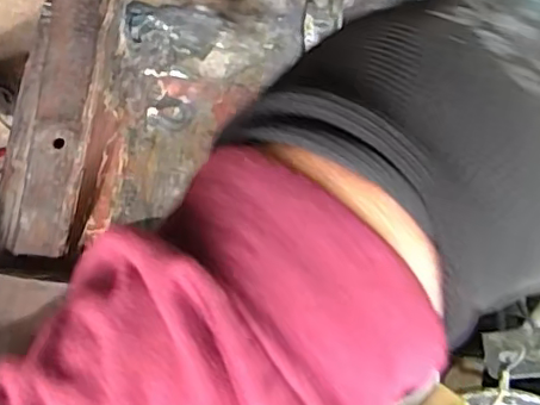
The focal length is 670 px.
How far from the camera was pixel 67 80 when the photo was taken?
30.5 cm

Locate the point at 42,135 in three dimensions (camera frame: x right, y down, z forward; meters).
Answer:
(-0.106, -0.031, 0.302)

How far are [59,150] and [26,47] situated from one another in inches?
42.91

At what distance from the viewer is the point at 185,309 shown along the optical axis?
0.145 m

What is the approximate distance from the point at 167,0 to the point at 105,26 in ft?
0.233

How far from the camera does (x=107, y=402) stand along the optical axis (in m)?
0.145

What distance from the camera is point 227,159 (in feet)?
0.558

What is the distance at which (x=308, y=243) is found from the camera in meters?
0.159

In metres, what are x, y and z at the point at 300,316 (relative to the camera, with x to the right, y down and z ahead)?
(0.006, 0.024, 0.154)

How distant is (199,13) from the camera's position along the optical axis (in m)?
0.370

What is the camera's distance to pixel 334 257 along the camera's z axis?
0.521 feet

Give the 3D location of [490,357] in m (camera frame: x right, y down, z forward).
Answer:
(0.143, 0.099, 0.500)

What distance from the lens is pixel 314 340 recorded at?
15.4 cm

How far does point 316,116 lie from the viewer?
0.176m
